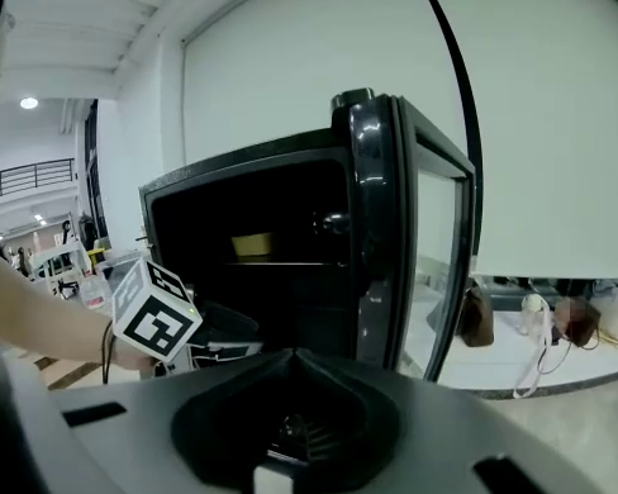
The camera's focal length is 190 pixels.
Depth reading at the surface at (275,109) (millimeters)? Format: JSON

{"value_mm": 956}

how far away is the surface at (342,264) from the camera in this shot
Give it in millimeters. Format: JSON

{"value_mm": 312}

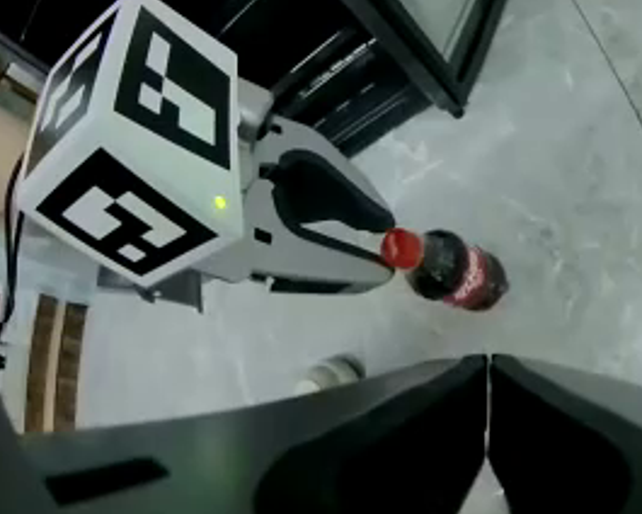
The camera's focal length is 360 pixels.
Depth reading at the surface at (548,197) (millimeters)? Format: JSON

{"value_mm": 334}

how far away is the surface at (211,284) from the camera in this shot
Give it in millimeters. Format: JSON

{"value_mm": 838}

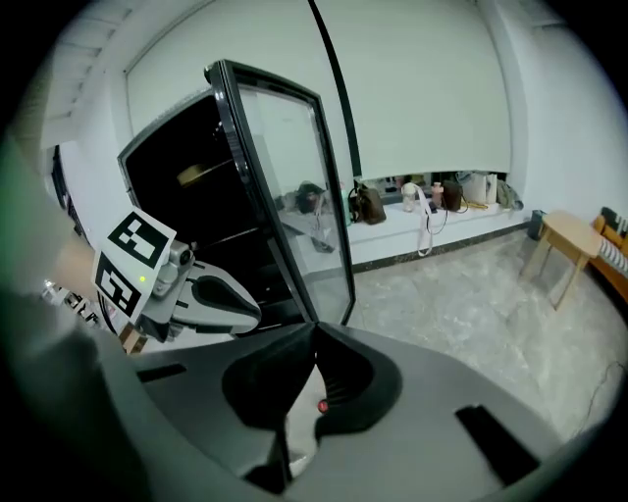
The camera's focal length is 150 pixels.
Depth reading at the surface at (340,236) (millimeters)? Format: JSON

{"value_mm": 660}

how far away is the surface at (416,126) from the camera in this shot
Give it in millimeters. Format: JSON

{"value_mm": 731}

